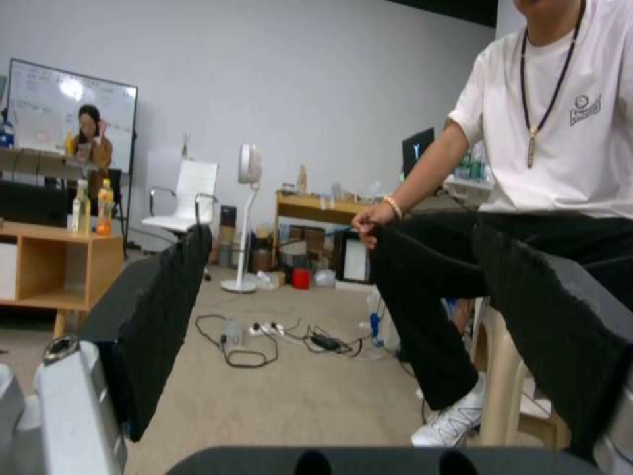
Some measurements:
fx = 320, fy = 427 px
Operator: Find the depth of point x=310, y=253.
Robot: ~425.0 cm
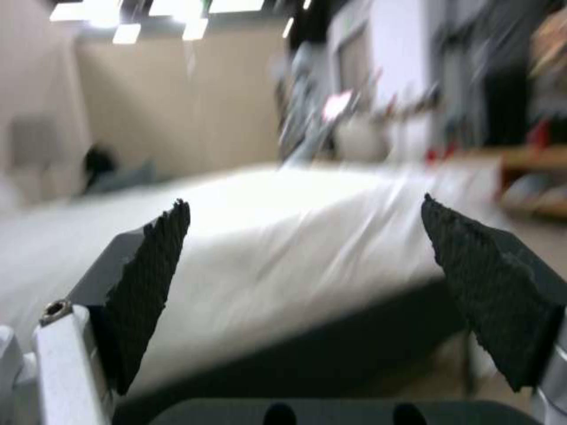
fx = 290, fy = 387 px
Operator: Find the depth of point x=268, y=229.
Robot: ~60.9 cm
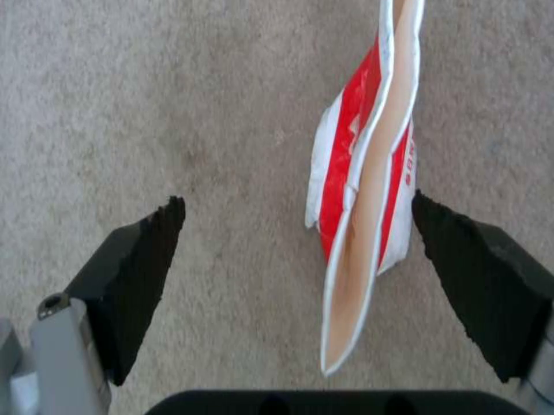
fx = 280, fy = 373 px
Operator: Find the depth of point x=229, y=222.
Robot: ~24.0 cm
